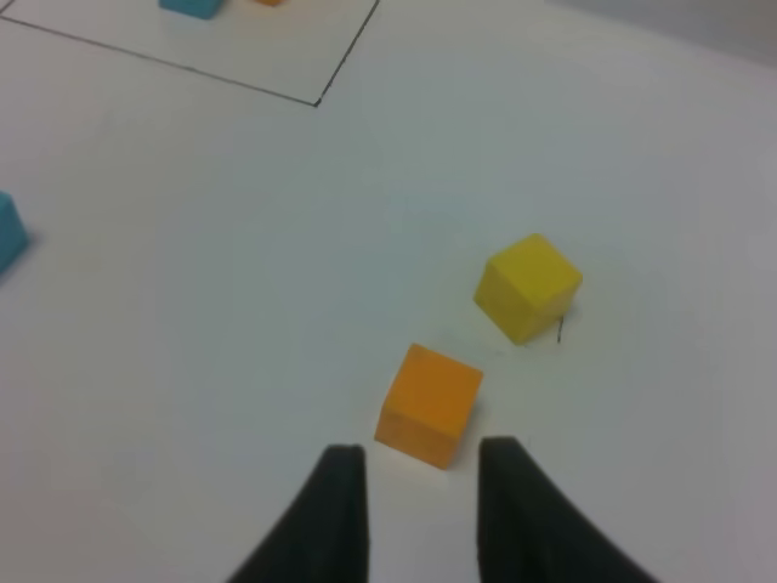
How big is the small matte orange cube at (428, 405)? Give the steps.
True size ≈ 5.4 cm
Endpoints: (408, 454), (448, 358)
Size in the image = √((448 - 408)² + (454 - 358)²) = 104 px
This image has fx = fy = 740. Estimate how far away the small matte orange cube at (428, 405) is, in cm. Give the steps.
Depth = focal length · true size / size in the image = 740 · 5.4 / 104 = 38.4 cm
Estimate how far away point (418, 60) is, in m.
0.590
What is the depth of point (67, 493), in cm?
34.7
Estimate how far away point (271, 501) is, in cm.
35.8
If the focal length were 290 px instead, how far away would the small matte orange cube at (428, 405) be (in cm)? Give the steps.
Depth = focal length · true size / size in the image = 290 · 5.4 / 104 = 15.1 cm
